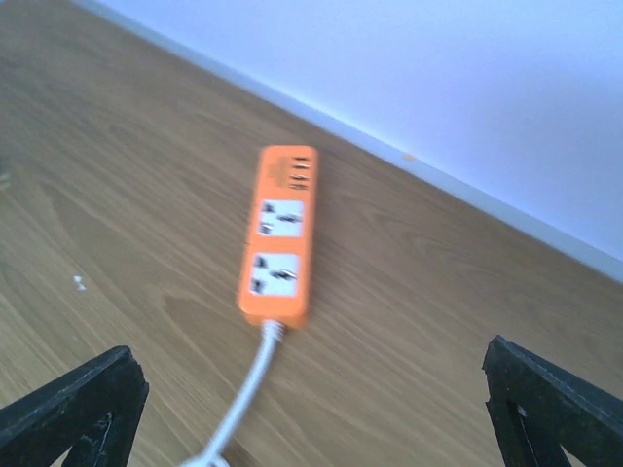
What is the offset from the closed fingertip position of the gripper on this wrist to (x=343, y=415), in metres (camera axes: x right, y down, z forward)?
(0.020, 0.092, 0.167)

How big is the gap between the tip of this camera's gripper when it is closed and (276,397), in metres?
0.195

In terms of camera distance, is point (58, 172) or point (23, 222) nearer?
point (23, 222)

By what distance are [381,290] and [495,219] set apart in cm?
12.7

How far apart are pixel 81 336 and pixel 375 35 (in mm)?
332

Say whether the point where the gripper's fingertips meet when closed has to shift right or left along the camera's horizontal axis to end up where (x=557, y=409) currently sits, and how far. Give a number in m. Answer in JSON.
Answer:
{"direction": "right", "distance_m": 0.044}

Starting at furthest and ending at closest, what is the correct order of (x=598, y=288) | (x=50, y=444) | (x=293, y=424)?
(x=598, y=288), (x=293, y=424), (x=50, y=444)

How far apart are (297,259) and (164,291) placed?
0.117 m

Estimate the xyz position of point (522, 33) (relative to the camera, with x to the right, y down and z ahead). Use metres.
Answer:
(0.131, -0.126, 0.235)

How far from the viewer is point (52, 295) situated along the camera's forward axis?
12.37 inches

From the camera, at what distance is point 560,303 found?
0.978 feet

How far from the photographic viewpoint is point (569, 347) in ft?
0.920

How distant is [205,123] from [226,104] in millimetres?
33

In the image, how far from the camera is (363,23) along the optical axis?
0.300 metres

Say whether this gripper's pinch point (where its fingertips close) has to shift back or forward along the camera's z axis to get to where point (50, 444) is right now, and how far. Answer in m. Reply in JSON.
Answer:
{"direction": "back", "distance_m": 0.032}

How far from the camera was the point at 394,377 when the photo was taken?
0.900ft

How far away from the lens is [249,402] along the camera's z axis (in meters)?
0.268

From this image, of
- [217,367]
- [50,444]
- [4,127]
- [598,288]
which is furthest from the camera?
[4,127]

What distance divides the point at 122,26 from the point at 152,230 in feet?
1.114

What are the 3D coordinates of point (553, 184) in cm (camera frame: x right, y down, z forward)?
(19.2, -4.1, 30.2)

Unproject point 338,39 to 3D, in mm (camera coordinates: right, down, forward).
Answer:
(22, -169, 327)

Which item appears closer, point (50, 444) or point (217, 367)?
point (50, 444)

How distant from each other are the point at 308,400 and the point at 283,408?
1.8 cm

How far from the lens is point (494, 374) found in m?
0.092

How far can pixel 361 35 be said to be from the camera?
310 millimetres

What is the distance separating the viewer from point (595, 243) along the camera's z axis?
31.6 centimetres

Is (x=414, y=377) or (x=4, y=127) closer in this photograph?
(x=414, y=377)
